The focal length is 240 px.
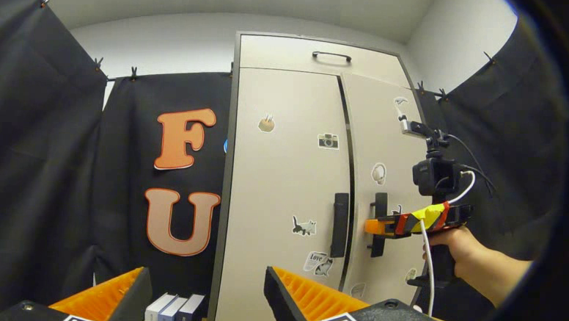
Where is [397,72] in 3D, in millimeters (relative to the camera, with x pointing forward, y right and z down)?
(651, 391, -302)

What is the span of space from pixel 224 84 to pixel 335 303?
1.300 m

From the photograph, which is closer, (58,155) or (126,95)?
(58,155)

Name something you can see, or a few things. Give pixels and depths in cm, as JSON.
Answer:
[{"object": "shoe cabinet", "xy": [288, 217], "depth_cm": 47.8}]

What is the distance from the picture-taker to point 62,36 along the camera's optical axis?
550 mm

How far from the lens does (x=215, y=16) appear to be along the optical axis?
2062 mm

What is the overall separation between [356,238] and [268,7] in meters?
2.703

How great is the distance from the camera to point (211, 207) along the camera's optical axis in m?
1.035

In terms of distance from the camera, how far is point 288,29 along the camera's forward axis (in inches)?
87.26

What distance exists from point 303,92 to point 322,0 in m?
2.347

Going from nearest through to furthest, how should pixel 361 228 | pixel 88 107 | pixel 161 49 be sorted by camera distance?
pixel 361 228, pixel 88 107, pixel 161 49

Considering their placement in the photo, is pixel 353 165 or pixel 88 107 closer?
pixel 353 165

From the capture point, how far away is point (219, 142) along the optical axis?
112.2cm

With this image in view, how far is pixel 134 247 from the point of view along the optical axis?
88.4cm

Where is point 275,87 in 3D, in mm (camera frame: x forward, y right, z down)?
(562, -15, -203)

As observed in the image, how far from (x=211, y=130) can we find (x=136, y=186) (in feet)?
1.645

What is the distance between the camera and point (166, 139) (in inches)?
41.69

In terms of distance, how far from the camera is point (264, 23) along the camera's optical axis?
2163mm
